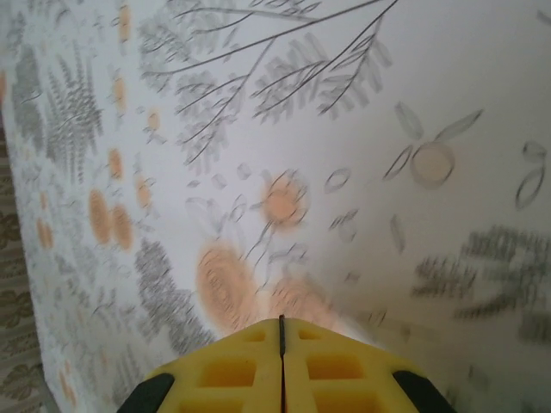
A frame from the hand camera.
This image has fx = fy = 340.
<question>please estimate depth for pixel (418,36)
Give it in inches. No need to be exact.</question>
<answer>It's roughly 3 in from the lens.</answer>
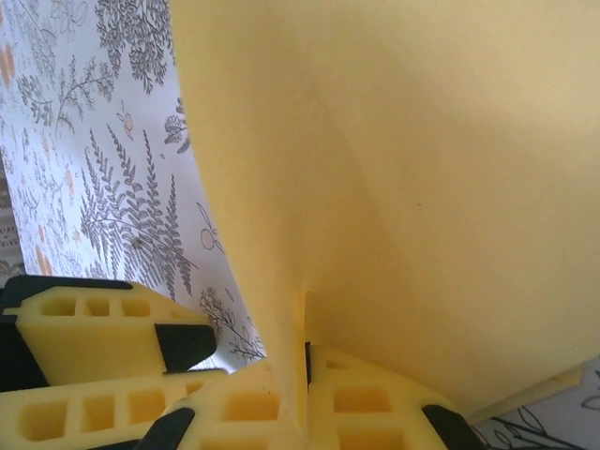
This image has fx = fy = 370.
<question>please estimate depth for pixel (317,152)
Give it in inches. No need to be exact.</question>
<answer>It's roughly 3 in from the lens.</answer>
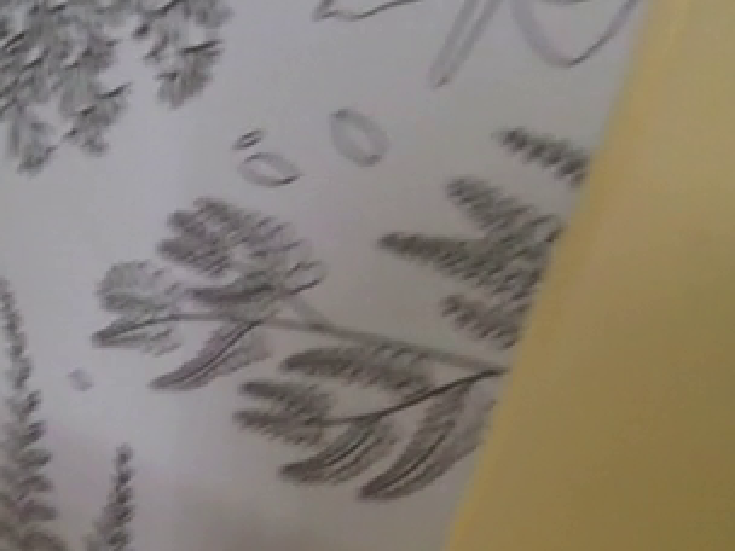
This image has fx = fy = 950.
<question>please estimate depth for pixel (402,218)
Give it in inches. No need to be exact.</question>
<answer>It's roughly 3 in from the lens.</answer>
